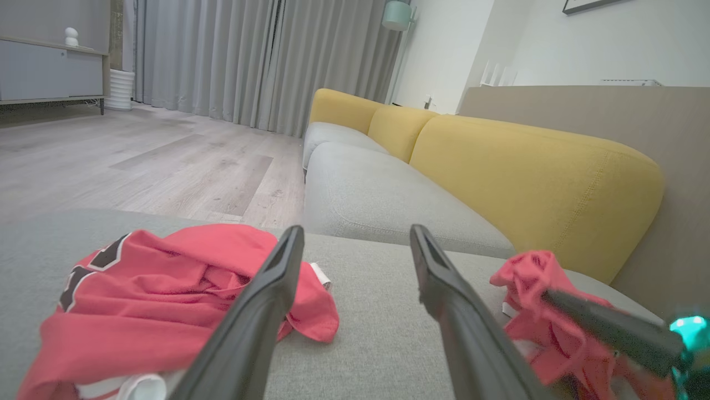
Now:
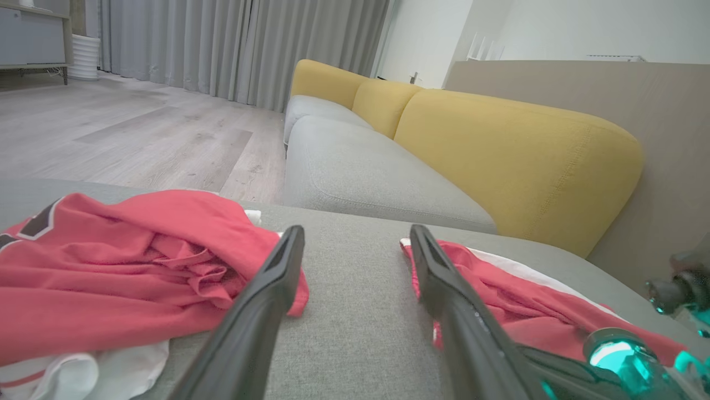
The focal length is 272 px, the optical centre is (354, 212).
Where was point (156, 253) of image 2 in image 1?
[208, 283]
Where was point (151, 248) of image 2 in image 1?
[204, 278]
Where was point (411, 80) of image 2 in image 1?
[426, 105]
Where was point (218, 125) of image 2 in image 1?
[240, 151]
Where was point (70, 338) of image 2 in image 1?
[144, 360]
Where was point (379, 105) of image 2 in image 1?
[395, 130]
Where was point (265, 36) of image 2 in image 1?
[285, 68]
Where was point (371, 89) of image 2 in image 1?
[386, 115]
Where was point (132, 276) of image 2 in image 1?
[190, 305]
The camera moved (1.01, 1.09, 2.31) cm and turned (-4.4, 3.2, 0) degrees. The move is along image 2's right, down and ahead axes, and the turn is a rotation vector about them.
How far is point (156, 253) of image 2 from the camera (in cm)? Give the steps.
In image 1: (208, 283)
Lens distortion: small
Without the rotation = (208, 283) rotated by (4.4, -3.2, 0) degrees = (191, 263)
Disparity in x = 191 − 156 = 35 px
Pixels from centre = 191 − 354 = -163 px
Depth = (focal length × move right − pixels from centre × move ahead) / disparity = (272 × 1.01 − (-163) × 2.31) / 35 = (274.72 − (-376.53)) / 35 = 651.25 / 35 = 18.6 cm
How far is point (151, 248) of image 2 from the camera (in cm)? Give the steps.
In image 1: (204, 278)
Lens distortion: small
Without the rotation = (204, 278) rotated by (4.4, -3.2, 0) degrees = (186, 258)
Disparity in x = 186 − 151 = 35 px
Pixels from centre = 186 − 354 = -168 px
Depth = (focal length × move right − pixels from centre × move ahead) / disparity = (272 × 1.01 − (-168) × 2.31) / 35 = (274.72 − (-388.08)) / 35 = 662.8 / 35 = 18.9 cm
